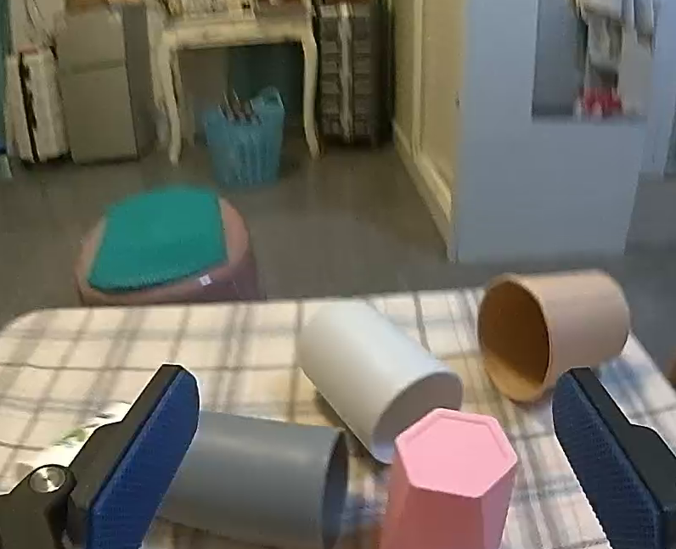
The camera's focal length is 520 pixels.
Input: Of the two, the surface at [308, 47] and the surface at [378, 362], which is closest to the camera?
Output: The surface at [378, 362], by the look of it.
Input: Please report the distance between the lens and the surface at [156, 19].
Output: It's about 2.4 m away.
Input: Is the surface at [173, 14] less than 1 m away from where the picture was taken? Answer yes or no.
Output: No.
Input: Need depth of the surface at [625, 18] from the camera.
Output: It's 1.1 m away.
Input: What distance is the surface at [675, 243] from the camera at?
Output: It's 1.6 m away.
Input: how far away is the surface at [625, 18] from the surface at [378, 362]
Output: 1.3 m
